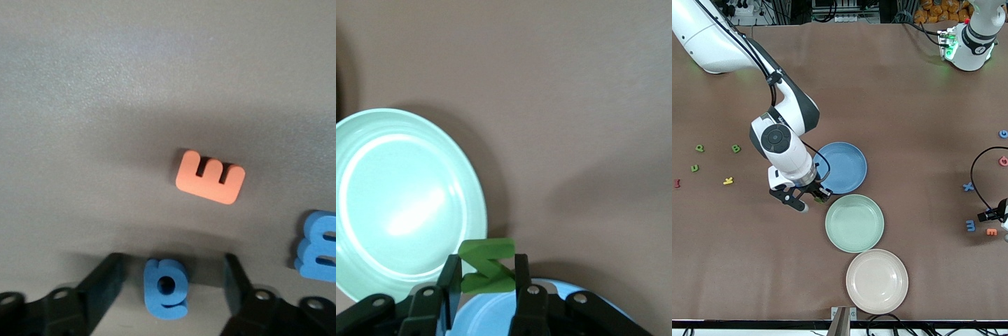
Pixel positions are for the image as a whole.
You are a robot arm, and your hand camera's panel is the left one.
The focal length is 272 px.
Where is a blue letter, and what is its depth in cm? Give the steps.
Location: (325, 245)
Opposite edges: (315, 279), (335, 212)
Apparent size = sqrt((335 - 315)^2 + (279 - 212)^2) = 70 px
Physical size ≈ 3.8 cm
Depth = focal length * physical size / apparent size = 272 * 3.8 / 70 = 14.8 cm
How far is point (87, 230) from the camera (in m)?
0.147
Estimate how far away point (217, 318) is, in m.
0.159
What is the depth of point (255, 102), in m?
0.134
